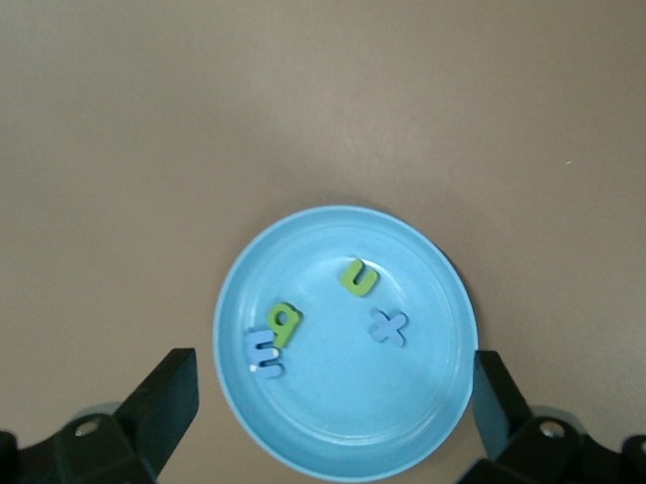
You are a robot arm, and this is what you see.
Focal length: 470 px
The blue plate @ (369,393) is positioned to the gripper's right.
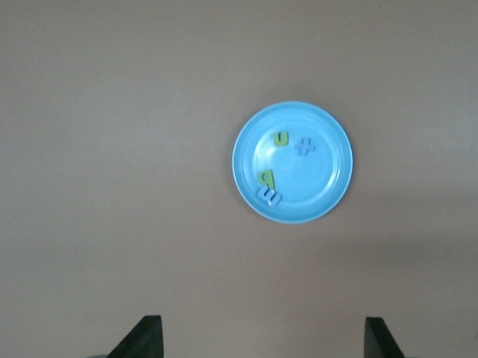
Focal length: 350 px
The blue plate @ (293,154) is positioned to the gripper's right.
